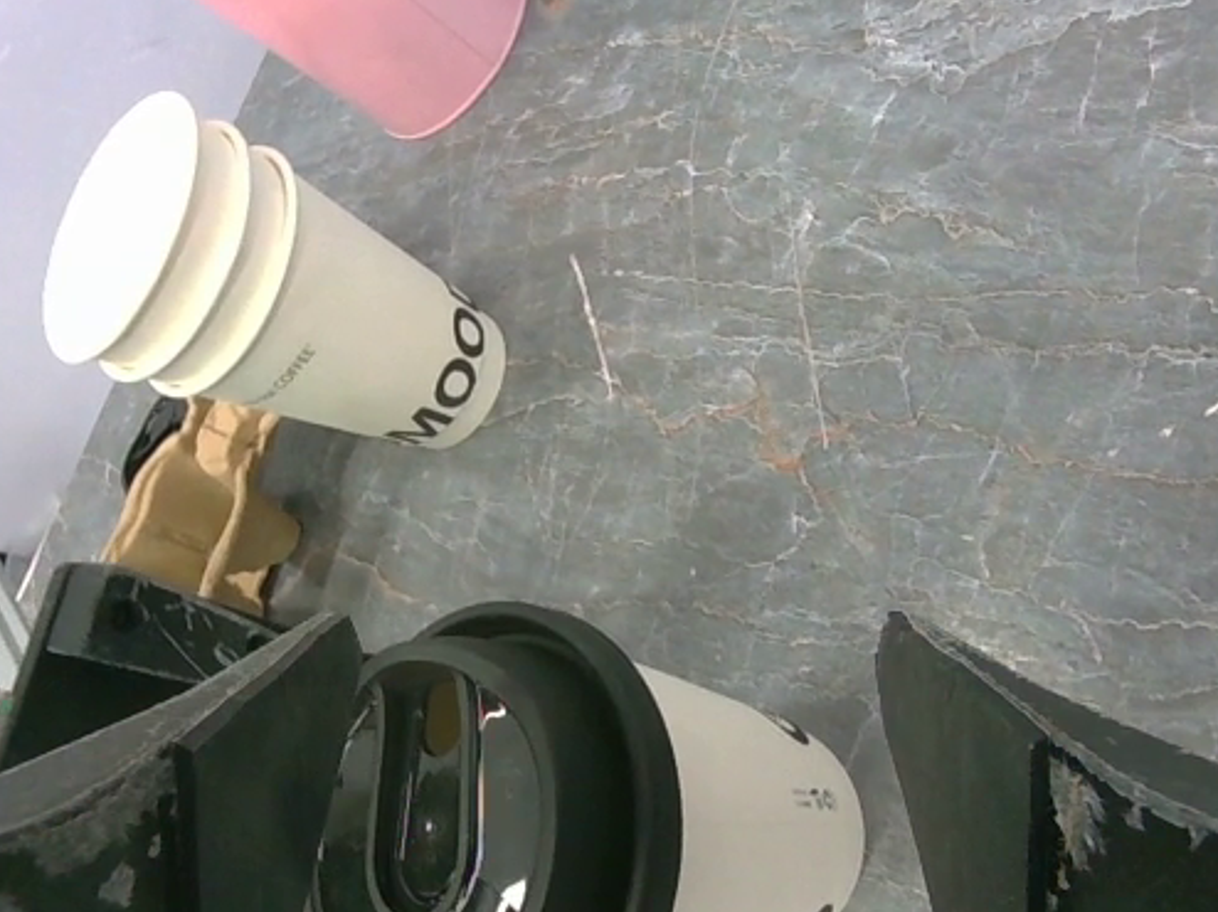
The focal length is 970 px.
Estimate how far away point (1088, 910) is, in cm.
8.4
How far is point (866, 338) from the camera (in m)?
0.290
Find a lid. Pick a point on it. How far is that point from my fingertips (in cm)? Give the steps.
Where the fingertips would meet: at (616, 639), depth ≈ 14.9 cm
Lid: at (126, 208), depth ≈ 29.0 cm
Forward = object depth - fingertip depth = 29.0 - 14.9 = 14.1 cm
Right of the fingertips ≈ -15.1 cm
Down from the fingertips ≈ -11.1 cm
Straight-line distance = √(forward² + right² + down²) = √(14.1² + (-15.1)² + (-11.1)²) = 23.5 cm
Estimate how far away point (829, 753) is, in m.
0.261
